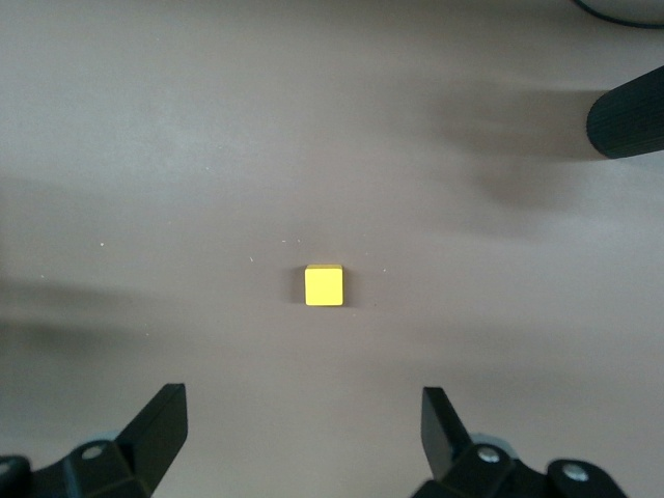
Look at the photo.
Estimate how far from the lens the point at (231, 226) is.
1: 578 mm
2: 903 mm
1
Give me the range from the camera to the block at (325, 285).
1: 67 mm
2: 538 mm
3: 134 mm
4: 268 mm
2
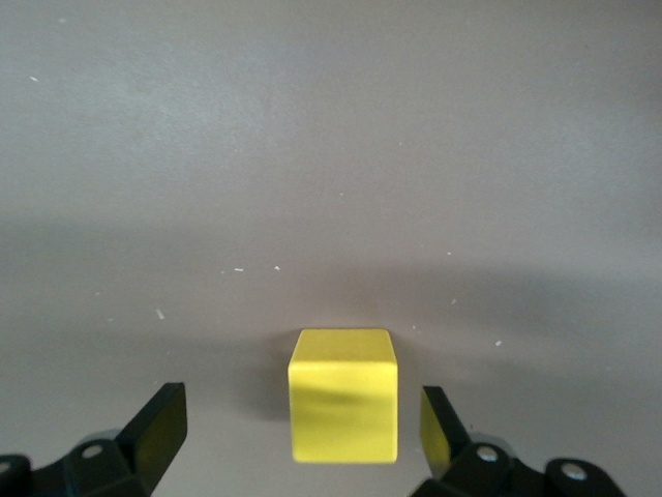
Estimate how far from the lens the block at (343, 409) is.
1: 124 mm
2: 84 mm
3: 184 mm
3
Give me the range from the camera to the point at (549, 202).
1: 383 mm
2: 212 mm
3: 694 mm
2
